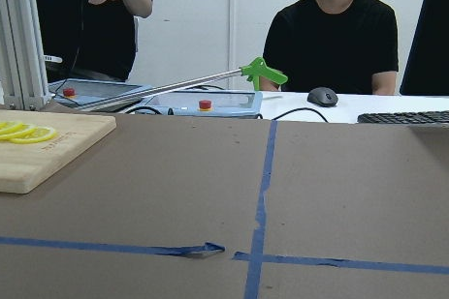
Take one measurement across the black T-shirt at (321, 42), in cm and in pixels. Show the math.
Physical size ≈ 46.4 cm
Endpoints: (266, 42), (397, 42)
Apparent size = 397 - 266 = 131 px
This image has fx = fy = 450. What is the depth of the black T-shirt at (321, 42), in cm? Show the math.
Depth = focal length · physical size / apparent size = 450 · 46.4 / 131 = 159.4 cm
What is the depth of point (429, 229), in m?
0.408
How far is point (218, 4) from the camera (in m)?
2.457
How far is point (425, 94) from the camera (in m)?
0.753
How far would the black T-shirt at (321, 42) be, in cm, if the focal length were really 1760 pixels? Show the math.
Depth = focal length · physical size / apparent size = 1760 · 46.4 / 131 = 623.4 cm
